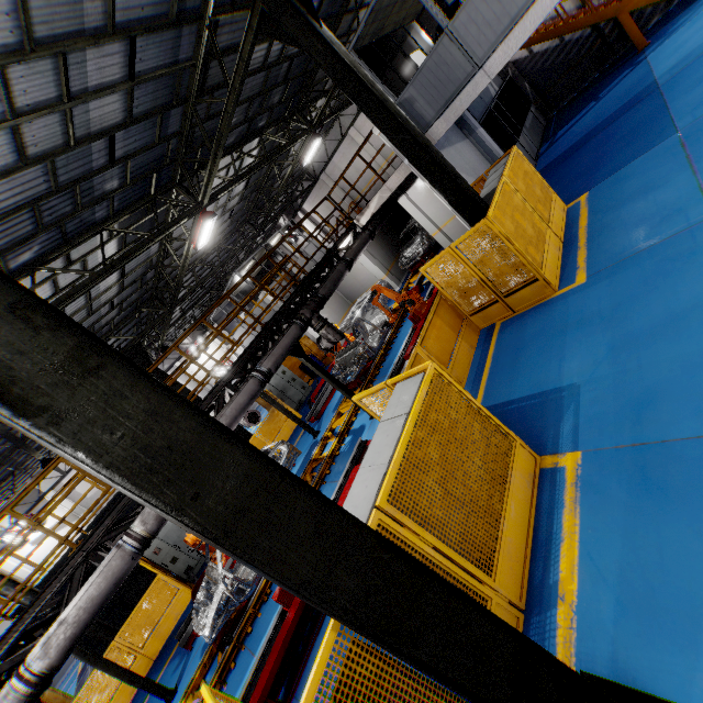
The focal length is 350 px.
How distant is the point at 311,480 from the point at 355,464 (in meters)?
2.48

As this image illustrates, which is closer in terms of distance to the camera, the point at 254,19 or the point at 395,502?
the point at 395,502

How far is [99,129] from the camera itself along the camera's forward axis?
23.4 feet

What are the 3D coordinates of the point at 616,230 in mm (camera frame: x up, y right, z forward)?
(2504, 5471, 7250)

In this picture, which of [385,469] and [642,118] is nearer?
[385,469]

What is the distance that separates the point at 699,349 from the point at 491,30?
840 cm

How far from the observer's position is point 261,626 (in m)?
7.91

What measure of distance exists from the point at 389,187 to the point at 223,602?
12570 millimetres

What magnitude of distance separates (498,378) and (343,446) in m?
5.62

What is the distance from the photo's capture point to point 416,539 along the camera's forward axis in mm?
3527

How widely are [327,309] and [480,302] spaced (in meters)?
13.0

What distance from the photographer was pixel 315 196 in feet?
88.6

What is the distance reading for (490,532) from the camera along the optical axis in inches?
162

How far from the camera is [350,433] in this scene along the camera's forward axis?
36.8 ft

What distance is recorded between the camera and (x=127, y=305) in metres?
15.2

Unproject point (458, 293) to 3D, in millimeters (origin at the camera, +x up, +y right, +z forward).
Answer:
(1401, 2602, 8539)

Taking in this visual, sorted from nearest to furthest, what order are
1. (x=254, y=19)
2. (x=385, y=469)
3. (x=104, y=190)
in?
(x=385, y=469)
(x=254, y=19)
(x=104, y=190)

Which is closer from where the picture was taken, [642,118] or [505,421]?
[505,421]

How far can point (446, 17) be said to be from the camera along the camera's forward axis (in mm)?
8953

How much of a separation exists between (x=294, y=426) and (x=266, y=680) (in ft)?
38.4

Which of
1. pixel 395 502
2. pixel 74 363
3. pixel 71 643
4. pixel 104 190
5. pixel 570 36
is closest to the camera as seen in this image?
pixel 74 363

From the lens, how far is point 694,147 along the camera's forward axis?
7.02 m

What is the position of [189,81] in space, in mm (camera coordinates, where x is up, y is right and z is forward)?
(6425, -3860, 8375)
